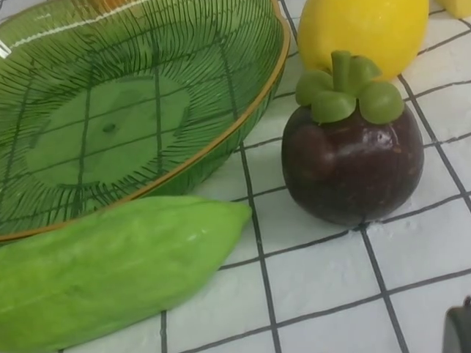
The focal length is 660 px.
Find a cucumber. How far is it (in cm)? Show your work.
Location: (93, 275)
Endpoints: (87, 216), (127, 325)
Span in the image = √((127 − 87)² + (325 − 216)²) = 116 px
Actual span ≈ 4.9 cm
Depth = focal length × actual span ÷ span in the image = 660 × 4.9 ÷ 116 = 27.9 cm
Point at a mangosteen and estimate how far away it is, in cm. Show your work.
Location: (350, 140)
Endpoints: (331, 222), (377, 67)
Span in the image = √((377 − 331)² + (222 − 67)²) = 162 px
Actual span ≈ 6.7 cm
Depth = focal length × actual span ÷ span in the image = 660 × 6.7 ÷ 162 = 27.3 cm
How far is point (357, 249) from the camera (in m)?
0.29
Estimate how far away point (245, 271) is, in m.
0.29
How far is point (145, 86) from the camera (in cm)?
43.3
